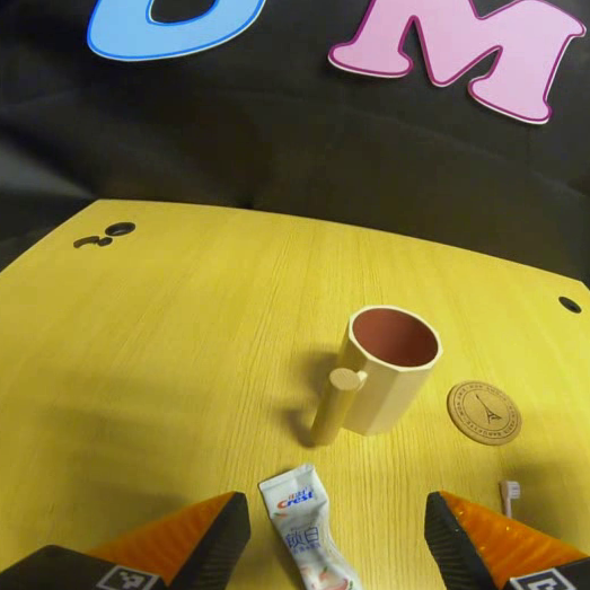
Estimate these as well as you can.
To shift a digital zoom from framing the toothpaste tube to framing the cup, which horizontal direction must the view pan in the image, left or right?
Answer:
right
Suppose a camera move to centre the cup is too small. Which side of centre will the cup still be on, right or left?
Answer:
right
Which of the cup or the toothpaste tube survives longer if the picture is cropped upward from its bottom?
Answer:
the cup
Which way should the coaster at (x=482, y=406) slide to get farther from the centre of the photo, left or right?
Answer:
right
